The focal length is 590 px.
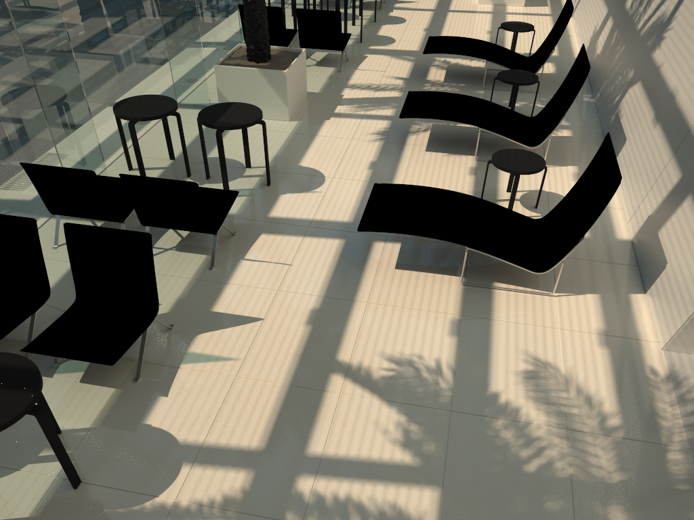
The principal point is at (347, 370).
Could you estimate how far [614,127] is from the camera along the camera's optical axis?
24.9 ft

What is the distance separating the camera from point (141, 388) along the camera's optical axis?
4414 millimetres

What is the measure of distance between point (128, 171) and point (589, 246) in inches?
206

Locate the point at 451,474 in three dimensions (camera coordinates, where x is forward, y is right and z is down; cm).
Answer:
(389, 69, 69)

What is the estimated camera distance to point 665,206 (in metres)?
5.51

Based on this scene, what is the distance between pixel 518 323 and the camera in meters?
5.03

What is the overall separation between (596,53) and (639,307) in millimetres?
6449

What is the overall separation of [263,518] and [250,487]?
0.26 metres

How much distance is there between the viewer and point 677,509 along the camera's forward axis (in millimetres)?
3723

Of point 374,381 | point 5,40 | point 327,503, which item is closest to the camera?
point 327,503

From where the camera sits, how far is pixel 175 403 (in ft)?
14.2

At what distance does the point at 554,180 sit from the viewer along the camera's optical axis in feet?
22.8

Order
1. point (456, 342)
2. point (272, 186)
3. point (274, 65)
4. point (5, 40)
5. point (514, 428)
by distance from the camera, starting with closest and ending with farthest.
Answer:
point (514, 428), point (456, 342), point (5, 40), point (272, 186), point (274, 65)

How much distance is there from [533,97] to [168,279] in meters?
6.55

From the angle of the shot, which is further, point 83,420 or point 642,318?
point 642,318

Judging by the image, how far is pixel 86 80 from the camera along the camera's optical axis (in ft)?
21.0

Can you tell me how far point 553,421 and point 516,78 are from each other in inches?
228

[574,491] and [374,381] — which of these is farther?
[374,381]

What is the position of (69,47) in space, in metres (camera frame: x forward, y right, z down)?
(5.35, -2.51, -2.92)

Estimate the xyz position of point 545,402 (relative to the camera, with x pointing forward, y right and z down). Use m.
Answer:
(4.37, 1.47, 0.24)

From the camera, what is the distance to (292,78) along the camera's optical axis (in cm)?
796

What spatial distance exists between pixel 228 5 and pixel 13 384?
28.7 ft

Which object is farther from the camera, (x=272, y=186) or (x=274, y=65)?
(x=274, y=65)
